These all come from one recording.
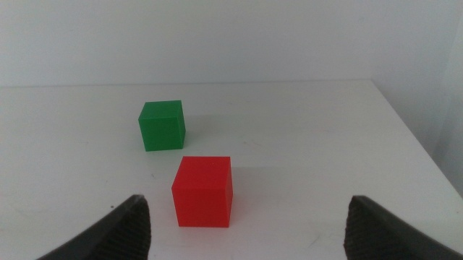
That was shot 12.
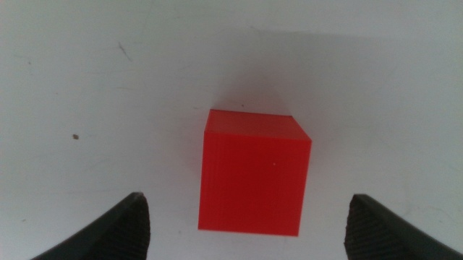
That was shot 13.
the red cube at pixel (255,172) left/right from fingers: 4 mm to the right.
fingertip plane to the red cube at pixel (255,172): 31 mm.
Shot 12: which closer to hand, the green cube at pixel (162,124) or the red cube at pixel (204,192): The red cube.
